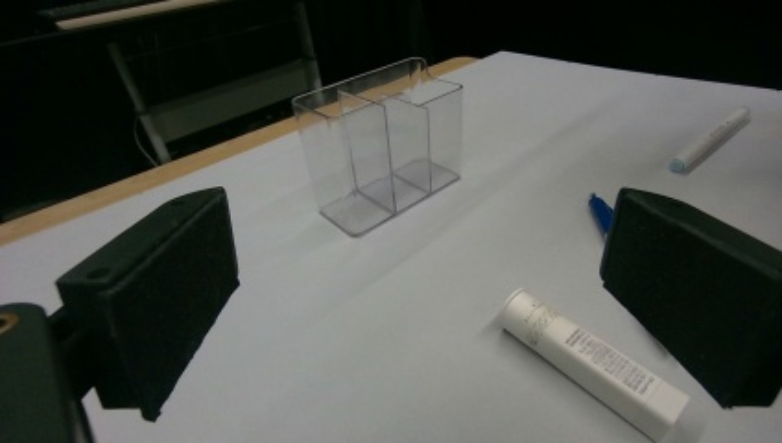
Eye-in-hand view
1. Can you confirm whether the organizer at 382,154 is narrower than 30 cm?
Yes.
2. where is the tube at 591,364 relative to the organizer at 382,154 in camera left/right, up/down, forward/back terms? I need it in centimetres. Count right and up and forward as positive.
[10.1, -11.8, -10.8]
